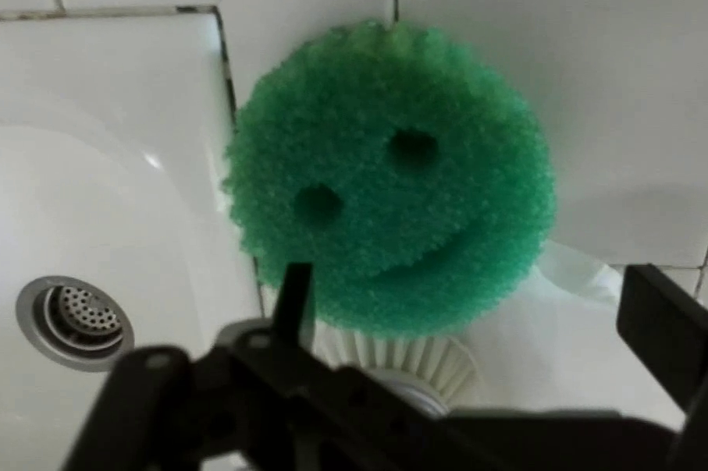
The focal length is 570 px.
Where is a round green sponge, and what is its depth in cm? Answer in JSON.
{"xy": [399, 179], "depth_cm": 16.4}
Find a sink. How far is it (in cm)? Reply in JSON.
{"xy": [133, 109], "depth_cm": 20.6}
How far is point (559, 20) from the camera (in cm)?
17.5
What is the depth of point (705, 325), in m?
0.12
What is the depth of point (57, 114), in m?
0.21
